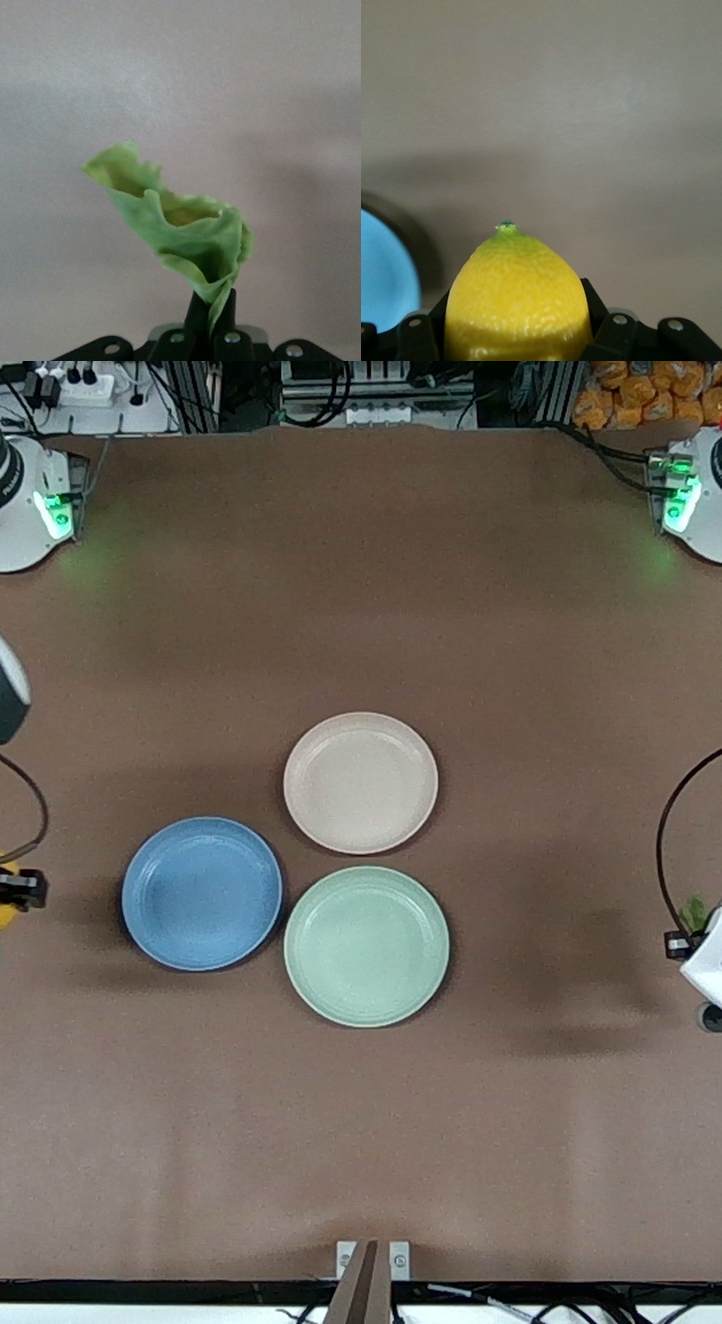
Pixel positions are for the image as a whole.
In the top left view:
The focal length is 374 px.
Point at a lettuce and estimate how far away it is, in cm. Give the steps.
Pixel: (179, 231)
Edge pixels: (123, 143), (233, 283)
Span in pixels = √((233 − 123)² + (283 − 143)²) = 178 px
Real span ≈ 6.2 cm
Distance = focal length × real span ÷ span in pixels = 374 × 6.2 ÷ 178 = 13.0 cm
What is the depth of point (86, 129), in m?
0.24
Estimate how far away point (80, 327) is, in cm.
27.8
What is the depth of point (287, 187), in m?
0.24
